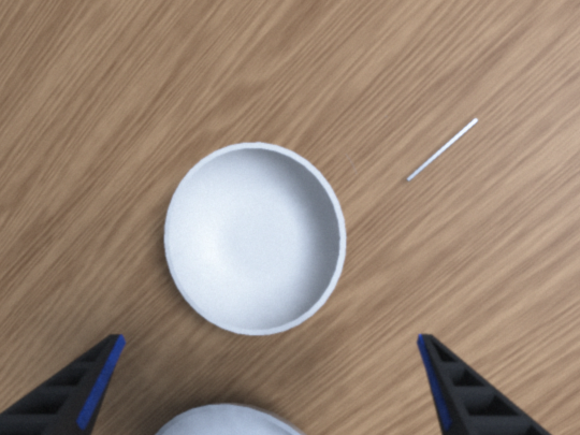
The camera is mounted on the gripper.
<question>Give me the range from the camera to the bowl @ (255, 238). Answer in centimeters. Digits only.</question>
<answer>22.2</answer>
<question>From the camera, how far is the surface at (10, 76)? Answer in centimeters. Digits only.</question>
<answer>27.7</answer>
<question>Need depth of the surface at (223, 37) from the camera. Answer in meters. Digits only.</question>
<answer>0.232</answer>
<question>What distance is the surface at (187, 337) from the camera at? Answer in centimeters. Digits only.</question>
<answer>23.9</answer>
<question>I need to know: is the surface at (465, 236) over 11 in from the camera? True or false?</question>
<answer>false</answer>
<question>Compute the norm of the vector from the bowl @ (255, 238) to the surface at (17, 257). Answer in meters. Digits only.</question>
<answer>0.199</answer>
